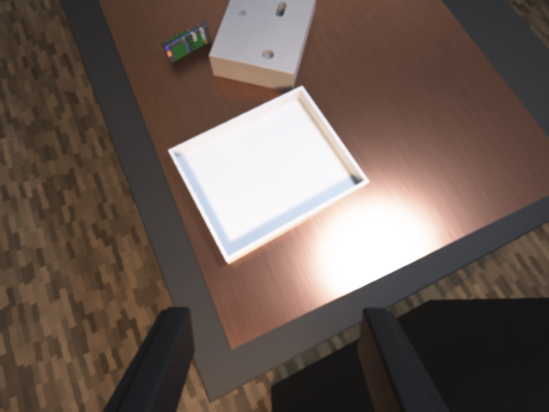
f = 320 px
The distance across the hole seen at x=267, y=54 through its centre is 0.5 in.
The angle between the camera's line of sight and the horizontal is 73°.
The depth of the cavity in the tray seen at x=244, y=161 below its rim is 0.6 in.
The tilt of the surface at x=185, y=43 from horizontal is 89°.
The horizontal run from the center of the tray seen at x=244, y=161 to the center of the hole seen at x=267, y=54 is 5.2 in.
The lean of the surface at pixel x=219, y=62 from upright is 1°.
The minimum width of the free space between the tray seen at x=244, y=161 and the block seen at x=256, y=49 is 0.4 in.
